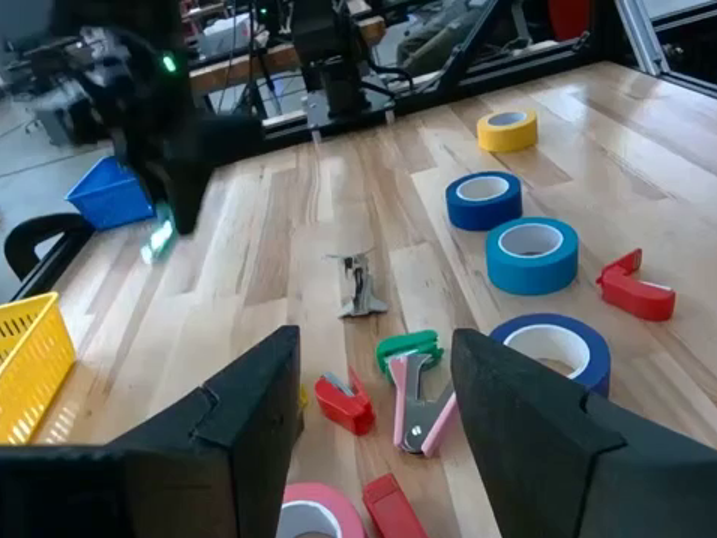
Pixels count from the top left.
### If I tell someone to run a cable straight from the camera to one object, which needs more cable, the blue tape roll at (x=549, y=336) or the yellow tape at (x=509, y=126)?
the yellow tape

### If the photo were mistakenly rotated 180 degrees and then flipped top-to-bottom, which side of centre would the yellow tape be on, left or right?
left

### If the yellow tape were pushed sideways toward the image's middle, would it go right or left?
left

### Sweeping sideways from the photo's centre, which direction gets you to the edge without ever passing the blue tape roll, left or right?
left

